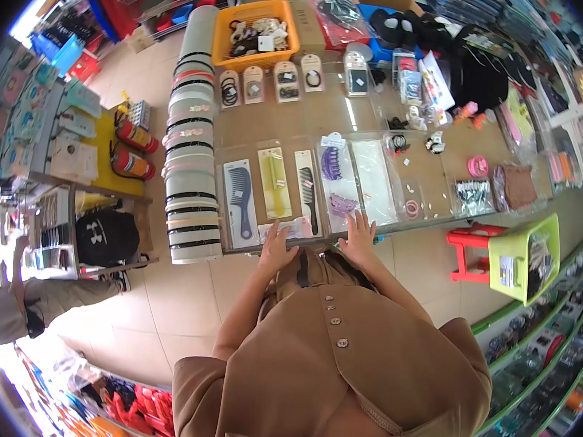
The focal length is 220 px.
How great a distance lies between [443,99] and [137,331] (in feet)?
7.61

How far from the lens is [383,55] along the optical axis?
1.918 ft

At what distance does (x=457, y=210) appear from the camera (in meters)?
0.62

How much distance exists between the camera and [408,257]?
1.32 m

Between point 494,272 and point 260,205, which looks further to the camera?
point 494,272

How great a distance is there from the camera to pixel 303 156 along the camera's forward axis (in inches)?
25.65

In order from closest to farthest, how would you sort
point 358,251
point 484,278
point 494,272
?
point 358,251 < point 494,272 < point 484,278

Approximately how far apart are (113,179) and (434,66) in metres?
1.61

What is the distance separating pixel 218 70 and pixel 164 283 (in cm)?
134.8

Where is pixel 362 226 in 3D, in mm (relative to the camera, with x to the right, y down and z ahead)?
(174, 19, 536)

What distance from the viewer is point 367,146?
0.64 meters

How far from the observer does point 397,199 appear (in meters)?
0.62

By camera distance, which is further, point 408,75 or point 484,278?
point 484,278

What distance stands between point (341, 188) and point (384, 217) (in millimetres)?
158

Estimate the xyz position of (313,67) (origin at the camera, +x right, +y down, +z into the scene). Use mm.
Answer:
(71, -502, 616)

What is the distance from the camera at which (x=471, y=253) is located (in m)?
1.45

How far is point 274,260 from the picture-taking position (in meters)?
0.48

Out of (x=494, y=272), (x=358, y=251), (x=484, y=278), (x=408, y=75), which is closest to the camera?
(x=358, y=251)

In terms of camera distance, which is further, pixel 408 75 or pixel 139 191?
pixel 139 191

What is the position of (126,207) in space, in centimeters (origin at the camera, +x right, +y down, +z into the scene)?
(-103.6, -7.1, 112.6)

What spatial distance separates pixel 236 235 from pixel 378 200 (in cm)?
43.2

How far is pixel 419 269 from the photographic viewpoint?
1337 mm

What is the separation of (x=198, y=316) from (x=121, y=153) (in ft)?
3.87
